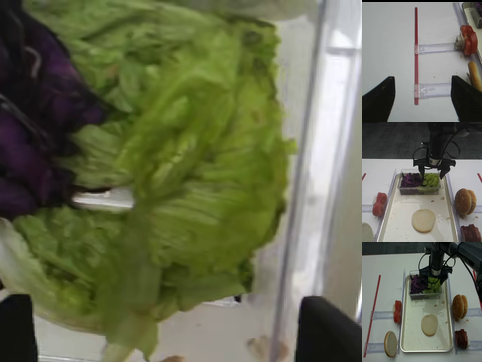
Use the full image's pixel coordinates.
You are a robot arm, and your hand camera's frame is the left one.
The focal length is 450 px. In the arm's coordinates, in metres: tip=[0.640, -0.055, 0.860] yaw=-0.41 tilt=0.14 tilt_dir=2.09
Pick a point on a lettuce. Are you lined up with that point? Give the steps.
Lettuce: at (173, 175)
Going straight down, the gripper lands at: (180, 257)
Error right in the image ≈ -0.004 m
Error up in the image ≈ 0.029 m
Image right, in the arm's axes = (cos(yaw), sin(yaw)) = (cos(-0.41), sin(-0.41)) = (0.917, -0.399)
Image up, in the arm's axes = (-sin(yaw), cos(yaw)) = (0.399, 0.917)
Move = error right × image right + error up × image up = -0.004 × (0.917, -0.399) + 0.029 × (0.399, 0.917) = (0.008, 0.028) m
New position = tip + move = (0.640, -0.055) + (0.008, 0.028) = (0.648, -0.027) m
Length of the move = √(0.008² + 0.028²) = 0.029 m
Lined up (within 0.02 m)? 0.029 ≥ 0.02, so no
